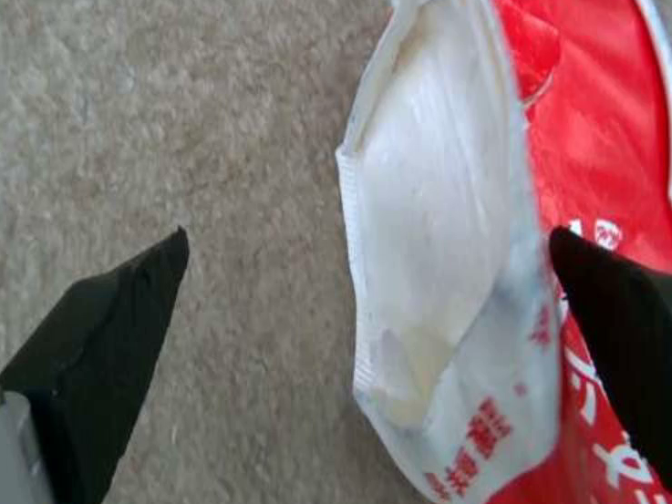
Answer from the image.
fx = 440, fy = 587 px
**Question:** In this picture, how far from the camera is pixel (76,63)?
A: 151 millimeters
B: 72 millimeters
C: 318 millimeters
**Answer:** A

**Question:** Report the depth value at pixel (195,132).
A: 87 millimeters
B: 249 millimeters
C: 147 millimeters
D: 51 millimeters
**Answer:** C

**Question:** For this image, determine the depth of pixel (334,115).
A: 149 millimeters
B: 307 millimeters
**Answer:** A

**Question:** Please report the distance between the lens and pixel (330,316).
A: 633 millimeters
B: 294 millimeters
C: 137 millimeters
**Answer:** C

